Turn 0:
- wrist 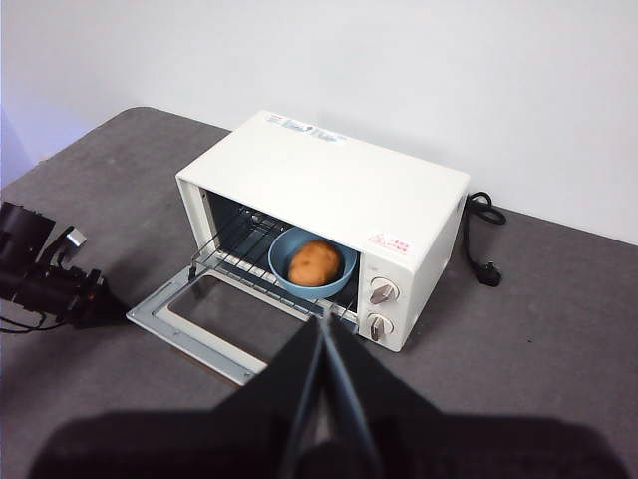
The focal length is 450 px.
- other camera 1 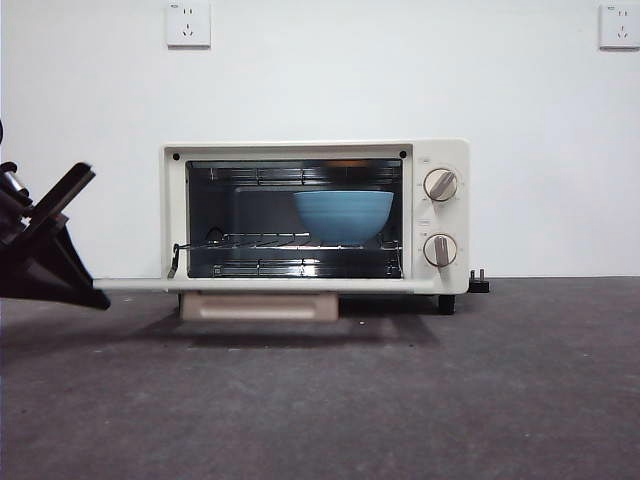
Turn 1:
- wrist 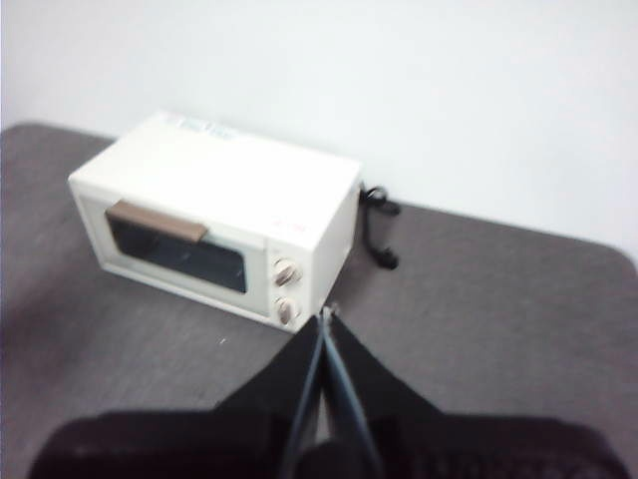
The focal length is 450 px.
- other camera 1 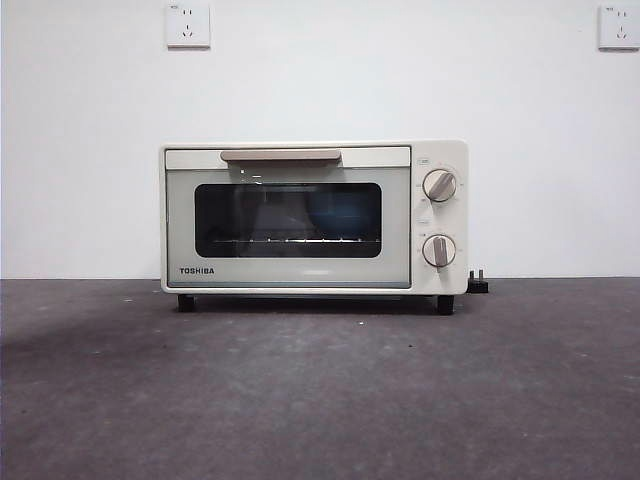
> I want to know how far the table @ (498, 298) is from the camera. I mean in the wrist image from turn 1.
Approx. 30.8 inches.
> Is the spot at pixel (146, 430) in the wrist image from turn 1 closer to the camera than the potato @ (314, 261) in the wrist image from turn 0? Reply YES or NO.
YES.
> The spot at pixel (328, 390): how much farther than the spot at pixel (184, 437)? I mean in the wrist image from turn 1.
Approx. 2.5 inches.
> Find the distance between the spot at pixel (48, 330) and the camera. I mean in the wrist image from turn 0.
Approx. 26.7 inches.
